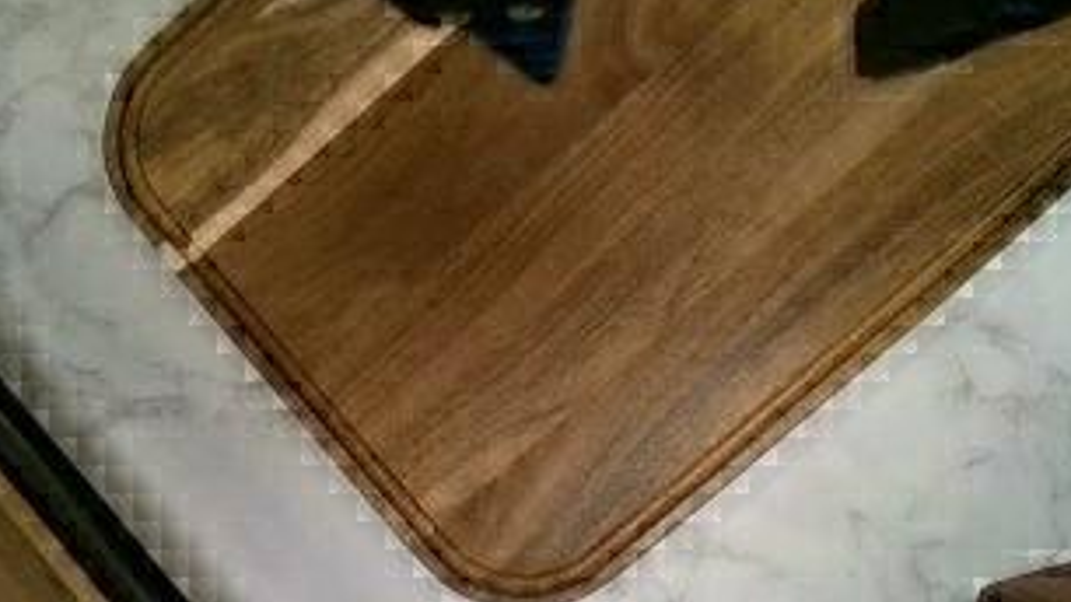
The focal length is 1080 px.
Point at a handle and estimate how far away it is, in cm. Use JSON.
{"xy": [57, 495], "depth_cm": 39.2}
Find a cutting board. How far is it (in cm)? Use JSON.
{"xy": [617, 316], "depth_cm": 45.6}
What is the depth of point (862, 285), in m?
0.449
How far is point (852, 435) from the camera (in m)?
0.459
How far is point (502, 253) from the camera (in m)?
0.463
